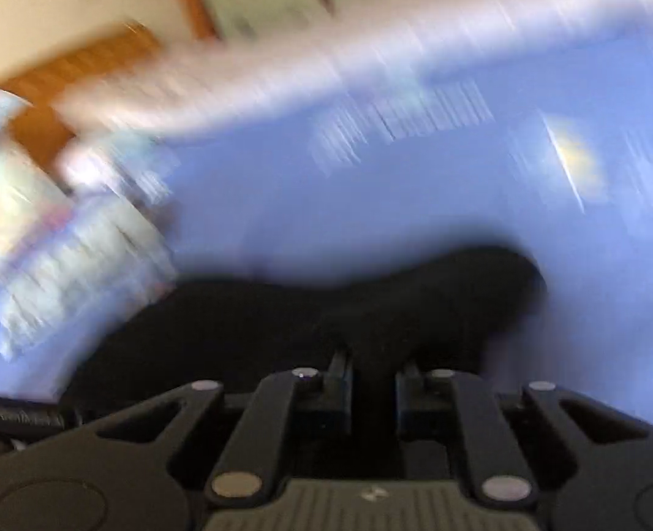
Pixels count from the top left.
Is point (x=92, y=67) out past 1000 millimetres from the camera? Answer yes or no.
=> yes
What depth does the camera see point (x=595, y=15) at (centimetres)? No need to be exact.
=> That's 72 centimetres.
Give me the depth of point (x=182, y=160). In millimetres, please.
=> About 993 millimetres from the camera.
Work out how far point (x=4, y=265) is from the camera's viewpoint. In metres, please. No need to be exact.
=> Its depth is about 0.82 metres.
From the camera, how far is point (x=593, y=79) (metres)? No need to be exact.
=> I'd estimate 0.55 metres.
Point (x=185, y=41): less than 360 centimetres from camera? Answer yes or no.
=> yes
